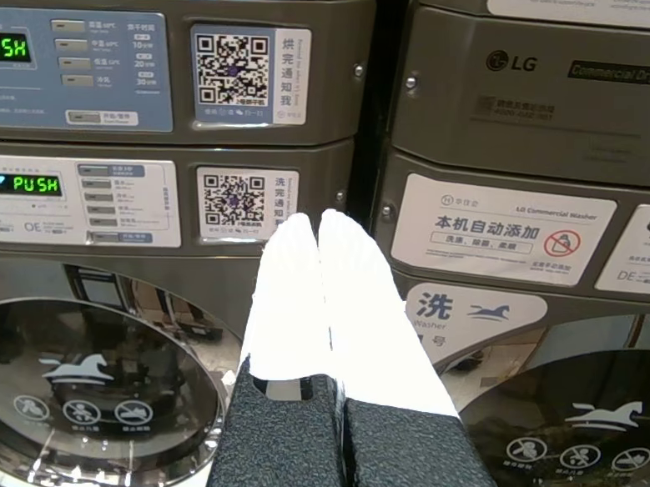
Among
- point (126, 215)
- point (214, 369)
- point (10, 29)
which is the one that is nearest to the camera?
point (10, 29)

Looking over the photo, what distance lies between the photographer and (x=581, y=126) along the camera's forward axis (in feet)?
1.621

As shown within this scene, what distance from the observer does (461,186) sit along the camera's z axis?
54.0 cm

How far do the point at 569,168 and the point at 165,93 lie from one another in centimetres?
37.0

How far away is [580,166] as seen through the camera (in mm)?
518

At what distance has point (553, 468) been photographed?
840 millimetres

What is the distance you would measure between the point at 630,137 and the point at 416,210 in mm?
192

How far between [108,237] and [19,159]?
0.117 metres

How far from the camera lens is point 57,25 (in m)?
0.434

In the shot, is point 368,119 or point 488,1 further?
point 368,119

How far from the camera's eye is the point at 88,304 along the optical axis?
65.7 centimetres

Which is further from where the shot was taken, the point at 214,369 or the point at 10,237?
the point at 214,369

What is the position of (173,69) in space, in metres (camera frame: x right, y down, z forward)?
(-0.132, -0.152, 0.471)

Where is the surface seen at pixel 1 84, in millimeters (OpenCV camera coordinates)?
(-285, -140, 459)

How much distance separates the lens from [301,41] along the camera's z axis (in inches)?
18.46

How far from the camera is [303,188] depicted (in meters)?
0.562

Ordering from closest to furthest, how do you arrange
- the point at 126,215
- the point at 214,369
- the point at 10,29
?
the point at 10,29 → the point at 126,215 → the point at 214,369

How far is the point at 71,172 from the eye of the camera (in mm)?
520

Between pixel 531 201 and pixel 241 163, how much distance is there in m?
0.281

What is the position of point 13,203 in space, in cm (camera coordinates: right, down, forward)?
(-31.9, -4.2, 53.6)

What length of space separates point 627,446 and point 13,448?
92.9 centimetres

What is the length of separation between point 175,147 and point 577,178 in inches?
14.74
